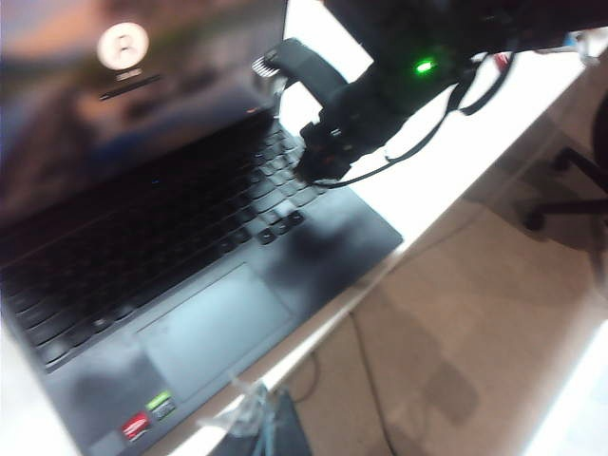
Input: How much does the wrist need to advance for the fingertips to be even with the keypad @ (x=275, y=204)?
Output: 14.7 in
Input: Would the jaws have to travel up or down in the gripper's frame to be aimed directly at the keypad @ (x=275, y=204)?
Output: down
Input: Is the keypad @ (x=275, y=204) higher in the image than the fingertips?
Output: yes
